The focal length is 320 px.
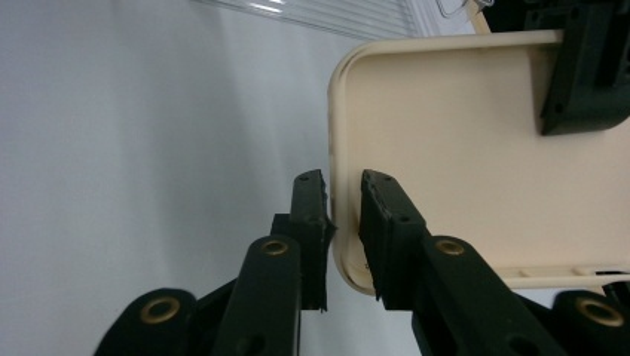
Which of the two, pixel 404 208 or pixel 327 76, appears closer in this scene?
pixel 404 208

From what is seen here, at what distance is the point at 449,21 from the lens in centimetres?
38.3

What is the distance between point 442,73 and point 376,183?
36 mm

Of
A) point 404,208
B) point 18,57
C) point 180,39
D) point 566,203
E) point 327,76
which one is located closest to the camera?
point 404,208

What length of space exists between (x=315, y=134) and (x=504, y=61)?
0.487 feet

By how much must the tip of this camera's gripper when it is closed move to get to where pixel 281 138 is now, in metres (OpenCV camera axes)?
(-0.030, -0.032, 0.100)

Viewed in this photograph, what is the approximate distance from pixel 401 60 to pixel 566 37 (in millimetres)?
51

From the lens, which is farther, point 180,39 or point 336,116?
point 180,39

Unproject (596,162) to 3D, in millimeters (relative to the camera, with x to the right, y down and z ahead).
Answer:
(82, -4, 93)

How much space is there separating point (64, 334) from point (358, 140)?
0.462 feet

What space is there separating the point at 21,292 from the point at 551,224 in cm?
19.4

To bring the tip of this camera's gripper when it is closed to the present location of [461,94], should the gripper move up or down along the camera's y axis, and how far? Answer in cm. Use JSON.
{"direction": "up", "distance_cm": 3.0}

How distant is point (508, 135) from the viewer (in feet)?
0.30

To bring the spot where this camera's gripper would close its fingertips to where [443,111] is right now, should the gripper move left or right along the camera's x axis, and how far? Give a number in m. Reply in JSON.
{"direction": "right", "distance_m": 0.028}

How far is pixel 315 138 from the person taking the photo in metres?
0.23

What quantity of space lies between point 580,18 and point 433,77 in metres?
0.04

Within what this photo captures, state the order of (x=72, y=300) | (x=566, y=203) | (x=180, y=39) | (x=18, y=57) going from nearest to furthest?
1. (x=566, y=203)
2. (x=72, y=300)
3. (x=18, y=57)
4. (x=180, y=39)

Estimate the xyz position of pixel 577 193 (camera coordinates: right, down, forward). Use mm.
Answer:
(78, 5, 95)

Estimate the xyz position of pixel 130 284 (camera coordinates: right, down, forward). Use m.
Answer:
(-0.084, 0.049, 0.146)

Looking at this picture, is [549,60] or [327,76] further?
[327,76]

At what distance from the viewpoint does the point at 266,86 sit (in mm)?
220

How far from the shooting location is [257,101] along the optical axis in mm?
213

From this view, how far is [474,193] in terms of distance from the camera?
0.318 feet

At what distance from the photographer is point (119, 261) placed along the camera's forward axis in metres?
0.15

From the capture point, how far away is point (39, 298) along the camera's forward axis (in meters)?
0.13

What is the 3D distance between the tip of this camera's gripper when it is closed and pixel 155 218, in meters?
0.10

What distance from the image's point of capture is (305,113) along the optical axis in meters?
0.23
